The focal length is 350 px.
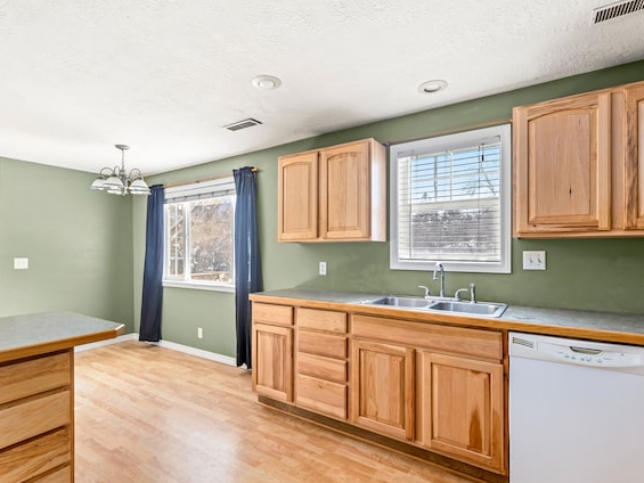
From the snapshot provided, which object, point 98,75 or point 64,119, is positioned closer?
point 98,75

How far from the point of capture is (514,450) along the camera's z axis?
1.90m

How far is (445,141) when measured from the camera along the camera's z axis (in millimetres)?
2780

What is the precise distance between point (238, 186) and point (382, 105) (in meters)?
1.90

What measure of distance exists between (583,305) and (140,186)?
376 cm

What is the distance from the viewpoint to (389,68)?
7.20 ft

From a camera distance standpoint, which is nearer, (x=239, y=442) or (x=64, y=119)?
(x=239, y=442)

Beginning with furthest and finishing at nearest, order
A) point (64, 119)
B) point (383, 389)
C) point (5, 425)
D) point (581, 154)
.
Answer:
point (64, 119) → point (383, 389) → point (581, 154) → point (5, 425)

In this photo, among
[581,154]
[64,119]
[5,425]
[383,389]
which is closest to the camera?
[5,425]

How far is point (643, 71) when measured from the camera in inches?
84.2

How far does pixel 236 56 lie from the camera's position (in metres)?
2.01

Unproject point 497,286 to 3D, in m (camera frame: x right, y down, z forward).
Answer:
(1.25, 0.32, 2.55)

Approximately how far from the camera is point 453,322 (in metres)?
2.07

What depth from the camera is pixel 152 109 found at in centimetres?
277

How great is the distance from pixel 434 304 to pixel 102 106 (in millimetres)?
2906

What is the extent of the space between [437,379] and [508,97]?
6.55 ft

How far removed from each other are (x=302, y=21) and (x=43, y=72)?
5.50 feet

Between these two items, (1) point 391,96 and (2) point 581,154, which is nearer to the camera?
(2) point 581,154

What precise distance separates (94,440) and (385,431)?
206cm

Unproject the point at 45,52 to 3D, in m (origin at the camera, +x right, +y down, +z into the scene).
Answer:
(-1.54, -1.05, 1.93)

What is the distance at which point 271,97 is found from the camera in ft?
8.44

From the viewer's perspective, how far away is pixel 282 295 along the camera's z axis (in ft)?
9.69

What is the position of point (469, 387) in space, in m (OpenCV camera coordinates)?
(0.84, 0.83, 2.03)
